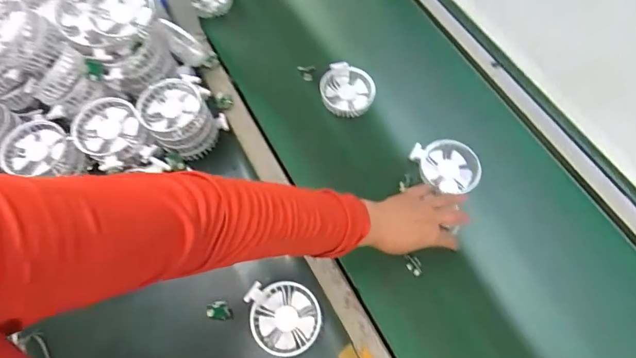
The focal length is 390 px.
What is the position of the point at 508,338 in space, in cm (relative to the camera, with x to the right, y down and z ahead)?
(32.1, 26.9, 66.6)

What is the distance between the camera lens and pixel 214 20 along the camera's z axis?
0.798m

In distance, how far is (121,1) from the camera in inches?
22.73

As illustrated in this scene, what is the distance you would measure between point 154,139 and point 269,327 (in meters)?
0.310

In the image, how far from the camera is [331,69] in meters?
0.672

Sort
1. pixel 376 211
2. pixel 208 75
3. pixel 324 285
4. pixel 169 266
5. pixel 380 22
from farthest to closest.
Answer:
pixel 380 22
pixel 208 75
pixel 324 285
pixel 376 211
pixel 169 266

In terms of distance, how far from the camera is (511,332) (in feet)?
2.185

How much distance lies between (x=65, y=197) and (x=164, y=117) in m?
0.356

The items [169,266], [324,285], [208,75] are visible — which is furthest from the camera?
[208,75]

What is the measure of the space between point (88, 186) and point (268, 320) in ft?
1.089

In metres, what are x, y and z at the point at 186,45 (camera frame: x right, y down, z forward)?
(-0.216, -0.220, 0.650)

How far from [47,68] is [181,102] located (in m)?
0.210

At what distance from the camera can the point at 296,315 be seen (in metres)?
0.520

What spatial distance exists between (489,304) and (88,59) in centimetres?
74.5

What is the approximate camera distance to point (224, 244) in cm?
34.1

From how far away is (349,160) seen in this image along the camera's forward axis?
0.888 m

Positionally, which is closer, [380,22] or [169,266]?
[169,266]

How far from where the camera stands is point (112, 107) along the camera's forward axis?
58.1 centimetres

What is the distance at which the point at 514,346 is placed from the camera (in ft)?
2.168

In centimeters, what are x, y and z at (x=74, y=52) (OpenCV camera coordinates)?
(-36.3, -18.8, 58.8)

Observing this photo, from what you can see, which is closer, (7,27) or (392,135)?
(7,27)

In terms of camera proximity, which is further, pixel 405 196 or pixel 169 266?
pixel 405 196

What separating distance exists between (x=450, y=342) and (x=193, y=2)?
2.609ft
